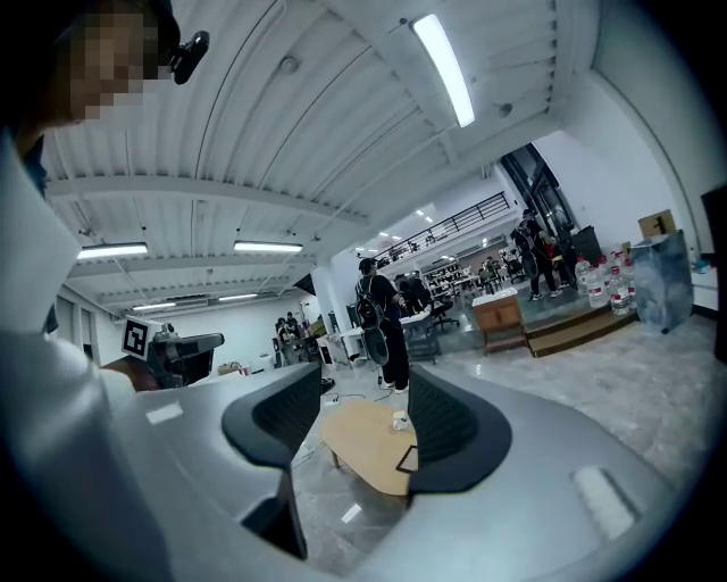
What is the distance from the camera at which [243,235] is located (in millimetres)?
2567

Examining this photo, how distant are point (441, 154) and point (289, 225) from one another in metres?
2.73

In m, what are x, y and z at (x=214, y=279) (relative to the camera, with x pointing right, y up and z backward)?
(-3.890, 0.199, -3.692)

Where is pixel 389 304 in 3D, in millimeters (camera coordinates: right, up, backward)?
(312, -206, -2011)

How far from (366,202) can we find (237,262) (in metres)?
2.87

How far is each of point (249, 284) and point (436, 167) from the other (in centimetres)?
545.5

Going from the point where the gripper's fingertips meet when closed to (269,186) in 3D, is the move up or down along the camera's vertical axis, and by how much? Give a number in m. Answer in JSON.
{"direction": "up", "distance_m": 1.296}

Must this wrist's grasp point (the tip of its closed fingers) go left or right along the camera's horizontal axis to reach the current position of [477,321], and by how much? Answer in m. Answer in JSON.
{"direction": "right", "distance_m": 1.598}

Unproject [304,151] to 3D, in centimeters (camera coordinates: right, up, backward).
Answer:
(-62.3, 145.8, -153.1)

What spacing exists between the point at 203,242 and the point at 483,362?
182.64 inches

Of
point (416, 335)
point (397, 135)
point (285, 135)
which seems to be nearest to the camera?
point (285, 135)

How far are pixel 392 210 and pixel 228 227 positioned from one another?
2824 mm

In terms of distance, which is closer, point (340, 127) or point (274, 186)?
point (340, 127)

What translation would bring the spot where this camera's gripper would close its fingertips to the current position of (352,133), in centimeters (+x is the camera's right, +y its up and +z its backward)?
(-9.9, 168.5, -137.1)

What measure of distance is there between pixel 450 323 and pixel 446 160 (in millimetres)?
3031

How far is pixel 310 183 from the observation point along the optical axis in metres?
2.04

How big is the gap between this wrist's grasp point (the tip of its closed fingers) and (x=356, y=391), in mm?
2829

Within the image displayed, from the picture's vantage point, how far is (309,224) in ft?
9.86

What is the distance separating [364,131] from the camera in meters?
1.48

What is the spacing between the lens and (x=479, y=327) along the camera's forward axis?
2.09 m

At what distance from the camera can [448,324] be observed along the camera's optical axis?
3.35 m

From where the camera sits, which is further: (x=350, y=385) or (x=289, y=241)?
(x=289, y=241)

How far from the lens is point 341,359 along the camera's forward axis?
3798 mm

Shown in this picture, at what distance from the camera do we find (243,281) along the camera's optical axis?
4548 millimetres

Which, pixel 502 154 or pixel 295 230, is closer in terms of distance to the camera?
pixel 502 154

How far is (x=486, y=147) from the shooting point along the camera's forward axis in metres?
1.86

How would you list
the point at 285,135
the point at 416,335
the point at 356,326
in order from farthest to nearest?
the point at 356,326 → the point at 416,335 → the point at 285,135
